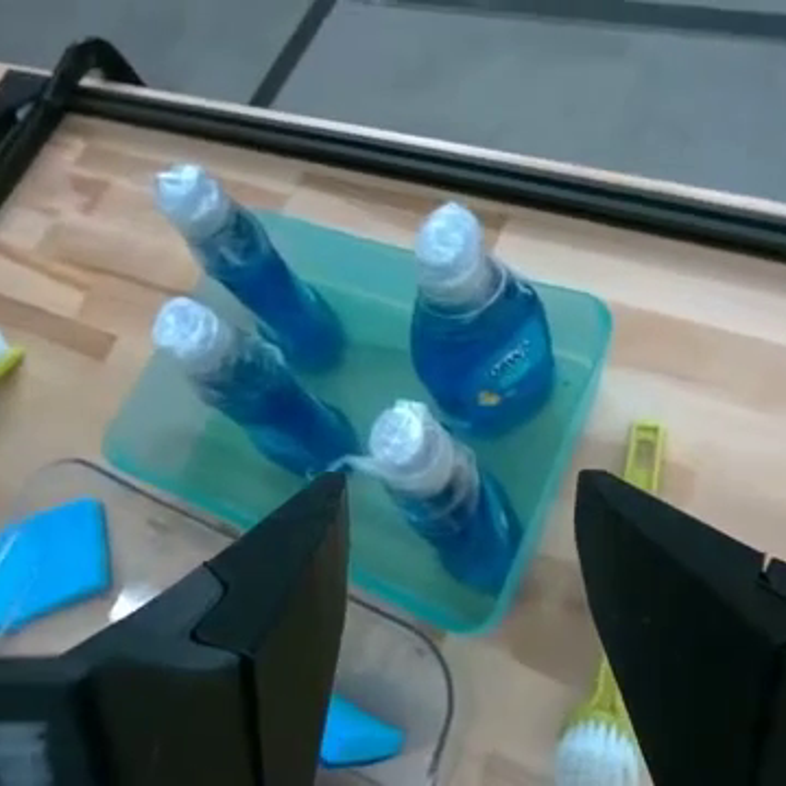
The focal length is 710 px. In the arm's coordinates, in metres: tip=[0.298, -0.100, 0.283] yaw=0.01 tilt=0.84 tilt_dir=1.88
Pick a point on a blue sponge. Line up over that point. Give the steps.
Blue sponge: pixel (49, 575)
Going straight down, the gripper lands at: (610, 652)
Offset right in the picture ≈ -0.345 m
Offset up in the picture ≈ 0.051 m
Picture right, in the arm's axes = (cos(yaw), sin(yaw)) = (cos(0.01), sin(0.01)) = (1.000, 0.010)
Picture up, in the arm's axes = (-sin(yaw), cos(yaw)) = (-0.010, 1.000)
Move = offset right × picture right + offset up × picture up = -0.345 × (1.000, 0.010) + 0.051 × (-0.010, 1.000) = (-0.346, 0.048) m
Goal = tip + move = (0.298, -0.100) + (-0.346, 0.048) = (-0.048, -0.052) m
Distance to move = √((-0.346)² + 0.048²) = 0.349 m
Lined up before moving (within 0.02 m)? 0.349 ≥ 0.02, so no
